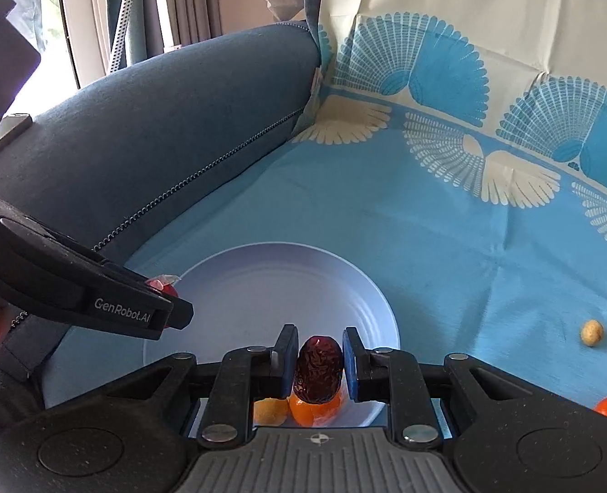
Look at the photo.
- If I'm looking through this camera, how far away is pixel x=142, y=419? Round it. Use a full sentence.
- In this image, the depth of pixel x=142, y=419 is roughly 2 in.
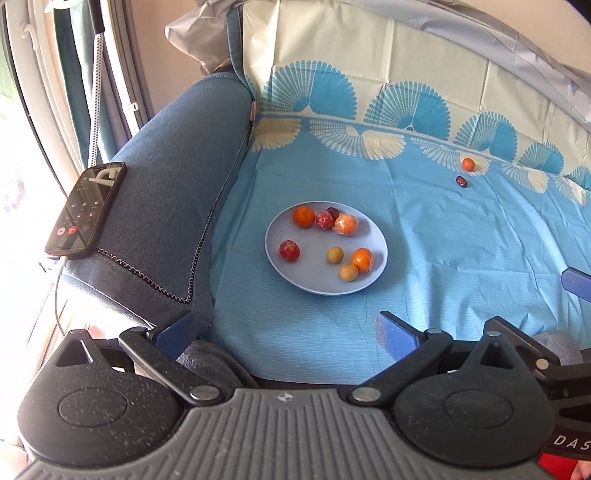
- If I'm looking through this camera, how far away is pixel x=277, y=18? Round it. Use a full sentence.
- In this image, the depth of pixel x=277, y=18 is roughly 21 in.
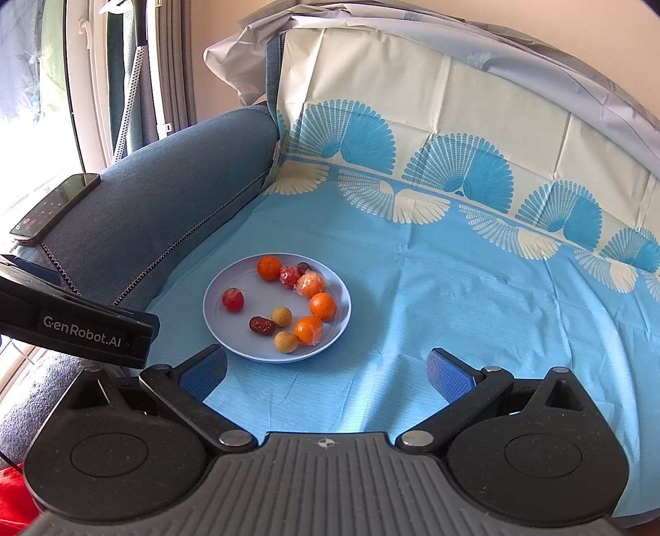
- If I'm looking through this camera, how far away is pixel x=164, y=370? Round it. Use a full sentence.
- In this image, the depth of pixel x=164, y=370 is roughly 3 in.
